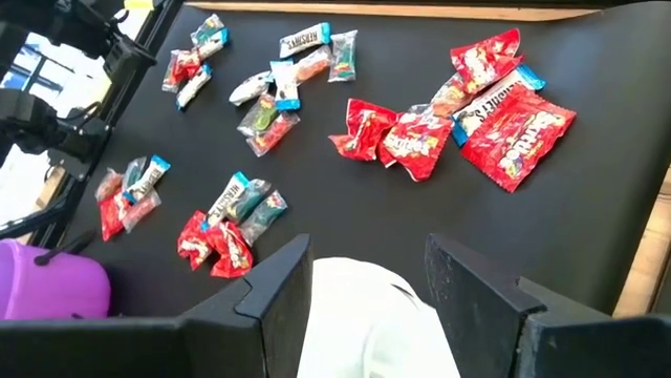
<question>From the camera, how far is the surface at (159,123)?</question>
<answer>Roughly 61.3 cm from the viewpoint.</answer>
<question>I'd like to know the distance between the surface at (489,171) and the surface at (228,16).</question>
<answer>Around 54.7 cm.</answer>
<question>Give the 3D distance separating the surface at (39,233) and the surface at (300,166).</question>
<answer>Straight line: 59.6 cm.</answer>
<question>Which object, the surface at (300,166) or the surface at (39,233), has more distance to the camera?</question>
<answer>The surface at (39,233) is the farther one.</answer>
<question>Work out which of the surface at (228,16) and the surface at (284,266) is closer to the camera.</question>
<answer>The surface at (284,266) is nearer.</answer>
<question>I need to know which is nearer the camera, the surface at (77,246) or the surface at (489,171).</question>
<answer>The surface at (489,171), I think.</answer>
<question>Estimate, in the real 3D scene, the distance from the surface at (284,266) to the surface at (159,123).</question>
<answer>Roughly 63.8 cm.</answer>
